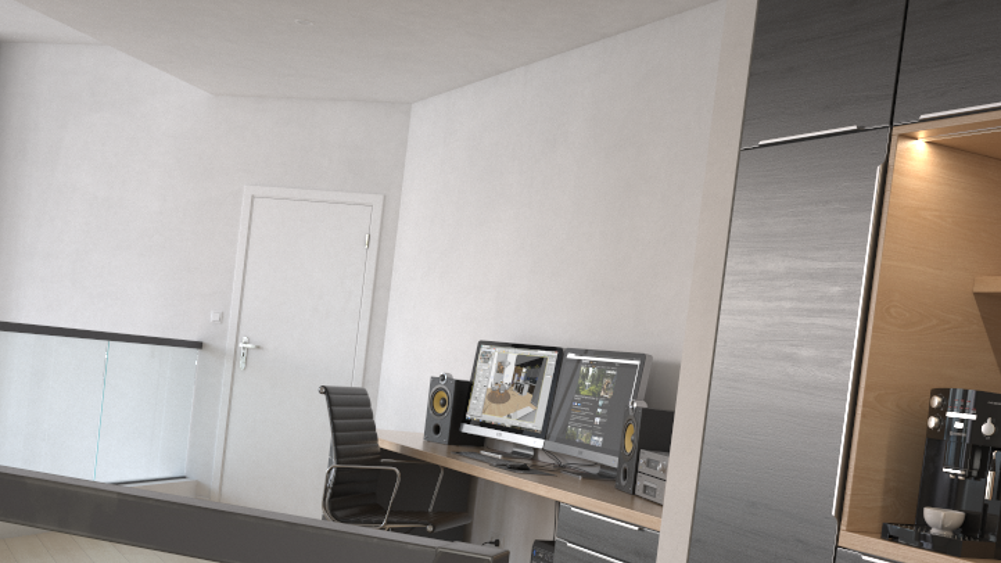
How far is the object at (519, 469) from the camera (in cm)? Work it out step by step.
Opposite edges: (497, 465), (552, 475)
Actual span ≈ 23.0 cm
Apparent span = √((552 - 497)² + (475 - 465)²) = 56 px
Focal length ≈ 1230 px
Depth = focal length × actual span / apparent span = 1230 × 23.0 / 56 = 505.2 cm
